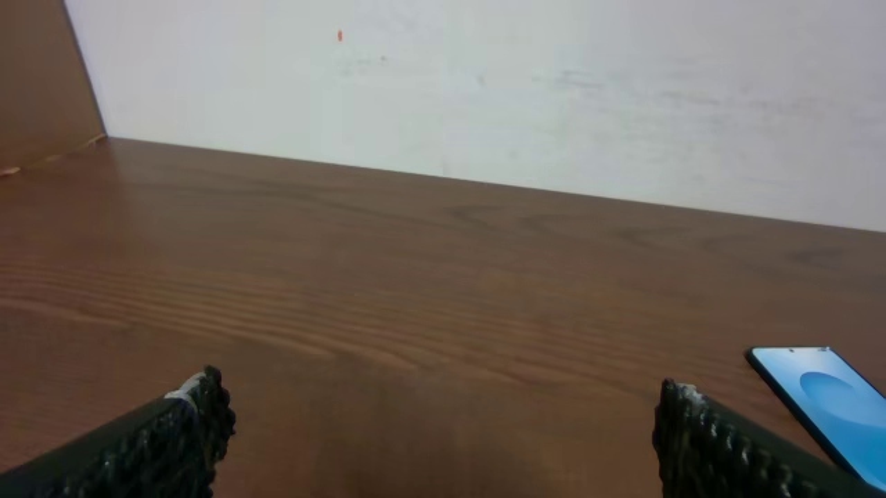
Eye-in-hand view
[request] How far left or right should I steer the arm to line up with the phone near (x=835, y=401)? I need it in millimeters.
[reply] right by 278 millimeters
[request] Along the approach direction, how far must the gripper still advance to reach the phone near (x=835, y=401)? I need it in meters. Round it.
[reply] 0.17 meters
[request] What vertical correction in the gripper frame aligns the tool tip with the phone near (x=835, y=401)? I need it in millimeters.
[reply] down by 166 millimeters
